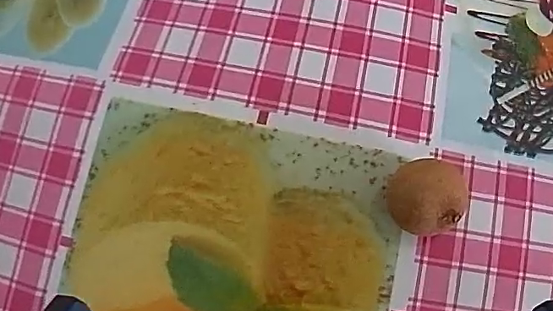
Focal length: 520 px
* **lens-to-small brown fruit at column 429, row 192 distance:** 16 centimetres
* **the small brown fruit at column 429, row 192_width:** 3 centimetres
